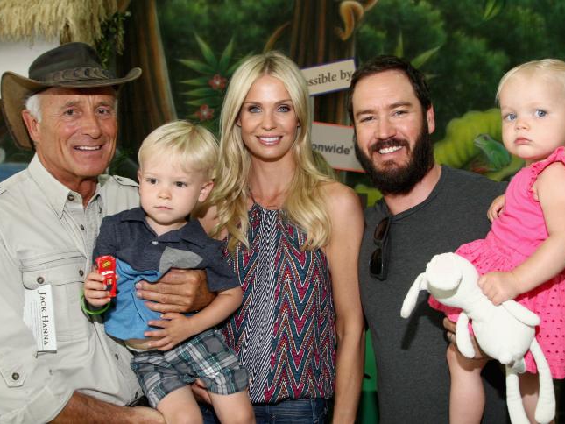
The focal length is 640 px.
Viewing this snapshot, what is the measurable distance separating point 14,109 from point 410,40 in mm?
2760

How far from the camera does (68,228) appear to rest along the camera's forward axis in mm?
2474

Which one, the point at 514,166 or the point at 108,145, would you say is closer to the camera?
the point at 108,145

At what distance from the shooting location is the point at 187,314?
8.13ft

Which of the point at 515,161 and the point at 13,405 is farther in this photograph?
the point at 515,161

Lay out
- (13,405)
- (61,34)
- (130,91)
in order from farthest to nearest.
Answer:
(130,91) > (61,34) > (13,405)

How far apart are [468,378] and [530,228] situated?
1.91 ft

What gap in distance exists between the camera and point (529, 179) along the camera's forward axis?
1.96 m

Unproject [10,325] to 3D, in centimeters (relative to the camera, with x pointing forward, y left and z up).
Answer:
(222, 94, -39)

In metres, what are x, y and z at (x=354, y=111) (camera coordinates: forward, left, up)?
(2.67, -0.30, 0.42)

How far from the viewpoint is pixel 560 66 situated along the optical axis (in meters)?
1.94

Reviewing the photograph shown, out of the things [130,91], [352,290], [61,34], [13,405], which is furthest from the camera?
[130,91]

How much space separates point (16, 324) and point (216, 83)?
9.37 feet

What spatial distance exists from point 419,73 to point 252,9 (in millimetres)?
2288

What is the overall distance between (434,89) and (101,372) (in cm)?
298

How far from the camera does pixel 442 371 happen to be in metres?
2.39

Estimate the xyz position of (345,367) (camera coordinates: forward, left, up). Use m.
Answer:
(2.62, -0.26, -0.64)

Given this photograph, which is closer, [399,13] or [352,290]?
[352,290]

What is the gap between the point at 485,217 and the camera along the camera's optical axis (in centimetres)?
241

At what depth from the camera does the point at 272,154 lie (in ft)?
8.73

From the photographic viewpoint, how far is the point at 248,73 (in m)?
2.68

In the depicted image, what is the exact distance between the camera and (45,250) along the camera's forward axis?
7.73ft

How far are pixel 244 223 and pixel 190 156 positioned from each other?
0.43 meters
